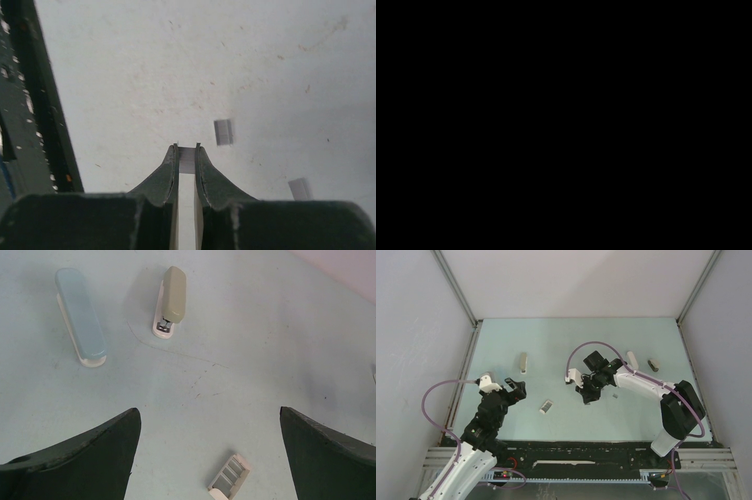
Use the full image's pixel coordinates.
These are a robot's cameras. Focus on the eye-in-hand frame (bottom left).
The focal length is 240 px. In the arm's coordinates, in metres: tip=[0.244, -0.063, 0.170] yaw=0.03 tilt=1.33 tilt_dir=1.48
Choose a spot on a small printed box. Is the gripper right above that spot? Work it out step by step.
Small printed box: pixel (228, 479)
Spot straight below the gripper: (149, 451)
Error right in the image ≈ 0.105 m
Error up in the image ≈ -0.030 m
Image right, in the arm's axes = (cos(yaw), sin(yaw)) = (cos(0.03), sin(0.03)) = (1.000, 0.030)
Image up, in the arm's axes = (-sin(yaw), cos(yaw)) = (-0.030, 1.000)
Move = error right · image right + error up · image up = 0.105 · (1.000, 0.030) + (-0.030) · (-0.030, 1.000) = (0.106, -0.027) m
New position = tip + move = (0.244, -0.063) + (0.106, -0.027) = (0.350, -0.090) m
Distance to move = √(0.106² + (-0.027)²) = 0.109 m
Lined up (within 0.02 m)? 0.109 ≥ 0.02, so no
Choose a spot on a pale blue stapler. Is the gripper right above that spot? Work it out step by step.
Pale blue stapler: pixel (80, 317)
Spot straight below the gripper: (149, 451)
Error right in the image ≈ -0.098 m
Error up in the image ≈ 0.128 m
Image right, in the arm's axes = (cos(yaw), sin(yaw)) = (cos(0.03), sin(0.03)) = (1.000, 0.030)
Image up, in the arm's axes = (-sin(yaw), cos(yaw)) = (-0.030, 1.000)
Move = error right · image right + error up · image up = -0.098 · (1.000, 0.030) + 0.128 · (-0.030, 1.000) = (-0.102, 0.125) m
New position = tip + move = (0.244, -0.063) + (-0.102, 0.125) = (0.142, 0.062) m
Distance to move = √((-0.102)² + 0.125²) = 0.161 m
Lined up (within 0.02 m)? 0.161 ≥ 0.02, so no
